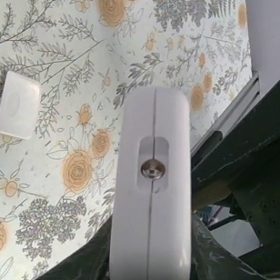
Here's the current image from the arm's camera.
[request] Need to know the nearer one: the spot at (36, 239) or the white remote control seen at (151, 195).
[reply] white remote control seen at (151, 195)
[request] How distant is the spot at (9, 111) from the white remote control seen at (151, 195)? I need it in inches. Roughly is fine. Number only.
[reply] 10
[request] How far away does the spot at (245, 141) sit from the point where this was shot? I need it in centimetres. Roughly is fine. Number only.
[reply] 18
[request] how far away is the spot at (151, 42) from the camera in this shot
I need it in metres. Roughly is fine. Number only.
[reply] 0.47
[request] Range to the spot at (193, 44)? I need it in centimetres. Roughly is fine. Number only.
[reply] 56
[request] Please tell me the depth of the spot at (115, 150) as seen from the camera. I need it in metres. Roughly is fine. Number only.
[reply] 0.43
